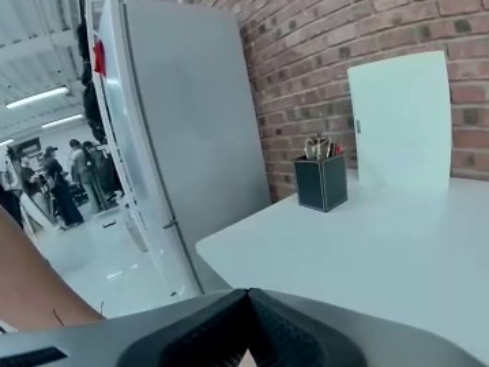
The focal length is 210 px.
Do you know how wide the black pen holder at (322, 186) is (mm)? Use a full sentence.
To grasp the black pen holder at (322, 186), the gripper must open about 115 millimeters.
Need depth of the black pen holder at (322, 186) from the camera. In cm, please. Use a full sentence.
The z-distance from the camera to the black pen holder at (322, 186) is 42.9 centimeters.
